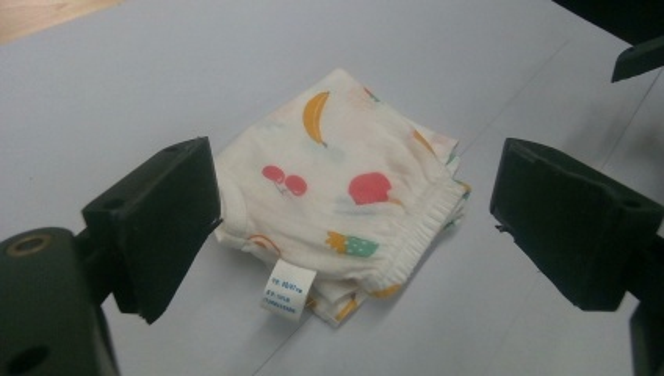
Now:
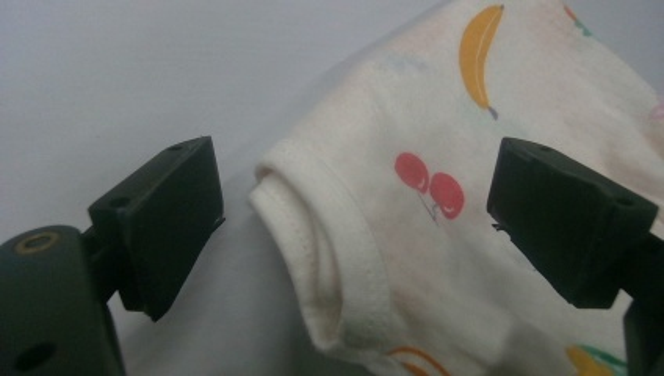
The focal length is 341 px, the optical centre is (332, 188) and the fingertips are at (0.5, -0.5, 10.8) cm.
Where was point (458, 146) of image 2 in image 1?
[303, 161]
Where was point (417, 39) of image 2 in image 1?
[278, 113]
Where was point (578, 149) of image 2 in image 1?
[373, 158]
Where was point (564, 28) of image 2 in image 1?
[365, 99]
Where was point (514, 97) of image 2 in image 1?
[337, 136]
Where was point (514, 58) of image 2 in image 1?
[337, 117]
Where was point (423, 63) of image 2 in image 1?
[282, 124]
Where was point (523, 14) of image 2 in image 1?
[342, 94]
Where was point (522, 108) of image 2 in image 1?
[342, 141]
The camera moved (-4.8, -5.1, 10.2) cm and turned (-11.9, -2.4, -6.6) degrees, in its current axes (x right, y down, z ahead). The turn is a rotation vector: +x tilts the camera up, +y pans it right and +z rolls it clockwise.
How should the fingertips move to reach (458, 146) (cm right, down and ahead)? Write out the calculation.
In image 1: (303, 161)
Lens distortion: small
Without the rotation = (303, 161) rotated by (11.9, 2.4, 6.6) degrees = (324, 85)
Shift in x = 324 - 458 = -134 px
Pixels from centre = 324 - 332 = -8 px
Depth = (focal length * move right - pixels from centre * move ahead) / shift = (341 * (-4.8) - (-8) * 10.2) / (-134) = (-1636.8 - (-81.6)) / (-134) = -1555.2 / (-134) = 11.6 cm
Right of the camera = (x - centre x) * depth / focal length = (458 - 332) * 11.6 / 341 = 4.3 cm
Down from the camera = (y - centre y) * depth / focal length = (146 - 188) * 11.6 / 341 = -1.4 cm
Offset = (right, down, depth) - fingertips = (4.3, -1.4, 11.6) - (0.5, -0.5, 10.8) = (3.8, -0.9, 0.8) cm
Between the fingers? maybe
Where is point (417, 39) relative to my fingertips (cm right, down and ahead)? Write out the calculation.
In image 1: (278, 113)
Lens distortion: small
Without the rotation = (278, 113) rotated by (11.9, 2.4, 6.6) degrees = (303, 29)
Shift in x = 303 - 417 = -114 px
Pixels from centre = 303 - 332 = -29 px
Depth = (focal length * move right - pixels from centre * move ahead) / shift = (341 * (-4.8) - (-29) * 10.2) / (-114) = (-1636.8 - (-295.8)) / (-114) = -1341 / (-114) = 11.8 cm
Right of the camera = (x - centre x) * depth / focal length = (417 - 332) * 11.8 / 341 = 2.9 cm
Down from the camera = (y - centre y) * depth / focal length = (39 - 188) * 11.8 / 341 = -5.2 cm
Offset = (right, down, depth) - fingertips = (2.9, -5.2, 11.8) - (0.5, -0.5, 10.8) = (2.4, -4.7, 1.0) cm
Between the fingers? no
